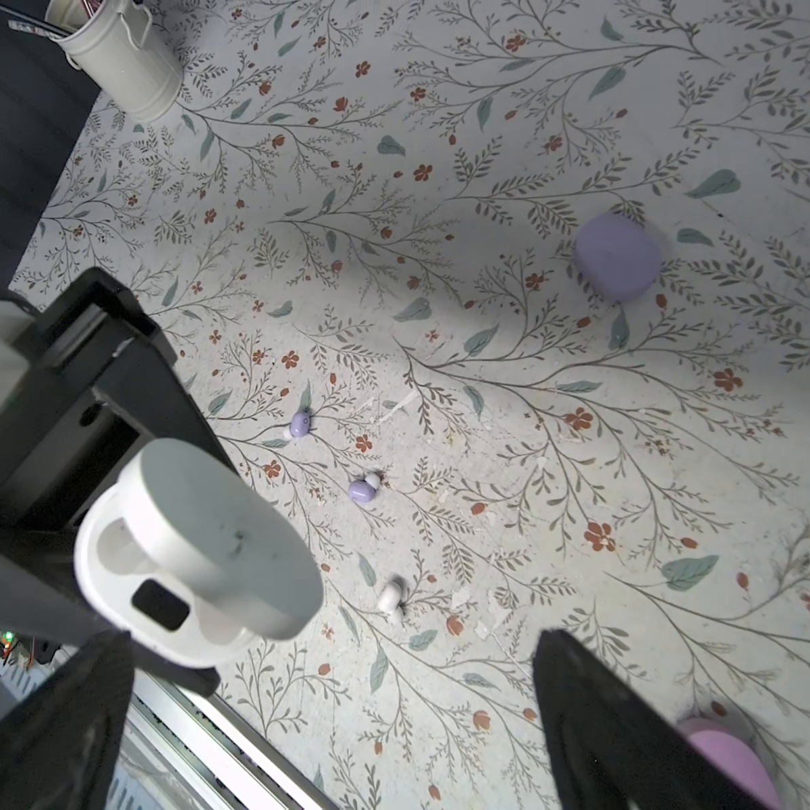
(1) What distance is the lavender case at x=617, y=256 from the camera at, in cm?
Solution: Approximately 31.3 centimetres.
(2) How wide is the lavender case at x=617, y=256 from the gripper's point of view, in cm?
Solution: That'd be about 6.1 centimetres.
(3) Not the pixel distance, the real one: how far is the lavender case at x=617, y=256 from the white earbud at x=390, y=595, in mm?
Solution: 276 millimetres or so.
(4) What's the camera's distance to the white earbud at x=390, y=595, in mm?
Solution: It's 336 millimetres away.
